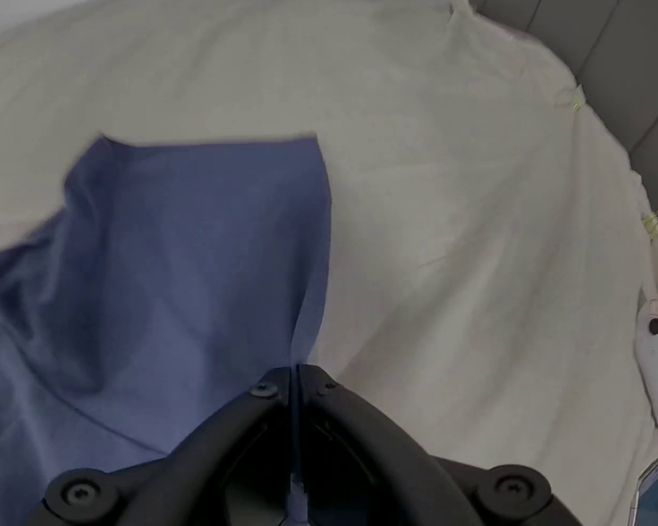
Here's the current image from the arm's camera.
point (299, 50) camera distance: 24.7 cm
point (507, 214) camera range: 18.6 cm
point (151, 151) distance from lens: 16.8 cm
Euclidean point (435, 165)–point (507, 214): 6.2 cm
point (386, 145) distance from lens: 19.9 cm
